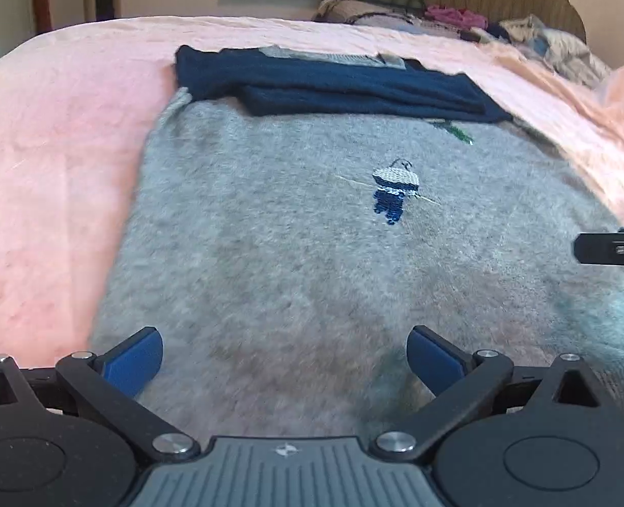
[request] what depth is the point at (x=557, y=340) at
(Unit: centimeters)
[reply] approximately 17.8 cm
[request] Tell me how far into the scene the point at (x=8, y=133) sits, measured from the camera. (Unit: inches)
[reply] approximately 10.0 in
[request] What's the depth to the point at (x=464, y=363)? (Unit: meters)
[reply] approximately 0.098 m
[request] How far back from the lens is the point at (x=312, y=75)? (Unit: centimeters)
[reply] approximately 37.4 cm
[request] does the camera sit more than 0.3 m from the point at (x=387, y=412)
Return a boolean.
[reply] false
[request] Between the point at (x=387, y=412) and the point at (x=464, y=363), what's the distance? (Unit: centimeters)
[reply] approximately 5.7 cm
